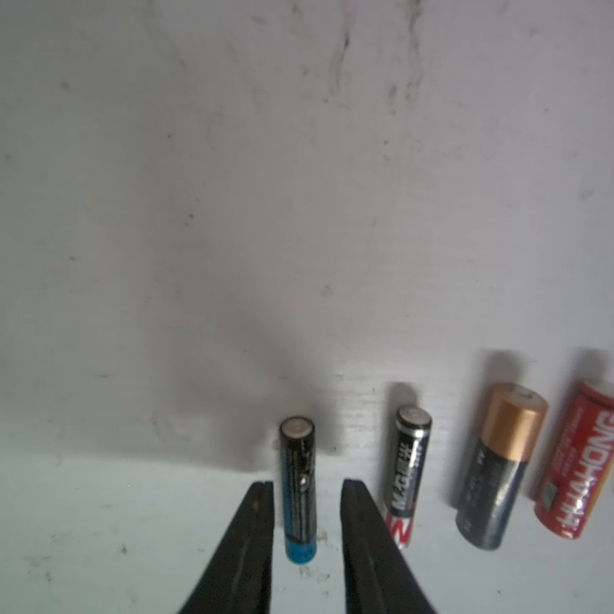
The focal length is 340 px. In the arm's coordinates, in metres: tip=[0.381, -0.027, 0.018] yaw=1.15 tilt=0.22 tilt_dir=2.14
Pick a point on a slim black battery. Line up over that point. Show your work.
Slim black battery: at (297, 478)
Going straight down, the gripper lands at: (311, 495)
Offset right in the image: about -0.004 m
Offset up in the image: about 0.007 m
Image right, in the arm's axes = (cos(yaw), sin(yaw)) = (cos(1.15), sin(1.15)) = (0.408, 0.913)
Image up, in the arm's axes = (-sin(yaw), cos(yaw)) = (-0.913, 0.408)
Move = offset right * image right + offset up * image up = -0.004 * (0.408, 0.913) + 0.007 * (-0.913, 0.408) = (-0.008, -0.001) m
Target = tip + move = (0.381, -0.027) + (-0.008, -0.001) = (0.373, -0.028) m
Length of the move = sqrt((-0.008)^2 + (-0.001)^2) = 0.008 m
Lined up to begin with (within 0.02 m)? 0.008 < 0.02, so yes
